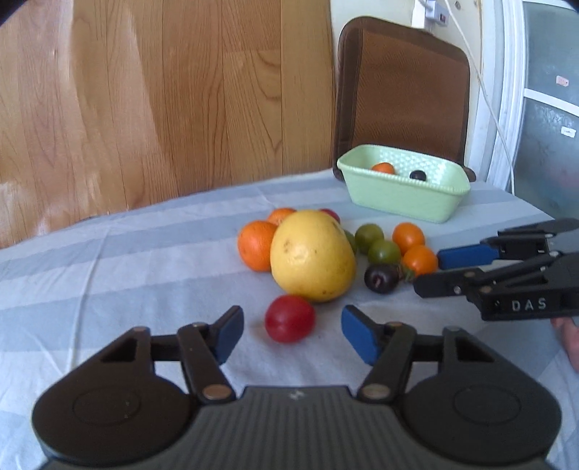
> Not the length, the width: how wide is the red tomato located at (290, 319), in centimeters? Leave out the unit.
3.0
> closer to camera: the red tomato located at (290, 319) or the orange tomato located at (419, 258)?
red tomato
